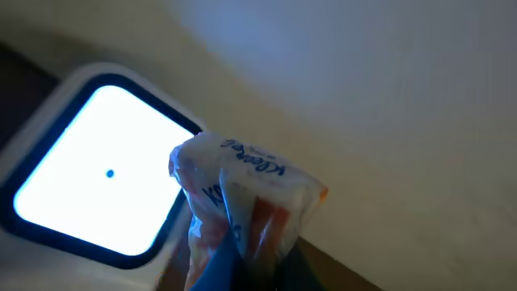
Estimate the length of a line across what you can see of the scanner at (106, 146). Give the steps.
Real span ≈ 9.8 cm
Endpoints: (73, 253), (130, 70)
Span in pixels = √((130 - 73)² + (253 - 70)²) = 192 px
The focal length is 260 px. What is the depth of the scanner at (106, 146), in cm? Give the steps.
Depth = focal length × real span / span in pixels = 260 × 9.8 / 192 = 13.3 cm
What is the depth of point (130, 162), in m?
0.14
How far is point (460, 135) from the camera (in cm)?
19.2
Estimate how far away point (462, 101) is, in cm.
17.4
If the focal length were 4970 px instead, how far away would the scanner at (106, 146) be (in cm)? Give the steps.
Depth = focal length × real span / span in pixels = 4970 × 9.8 / 192 = 253.7 cm
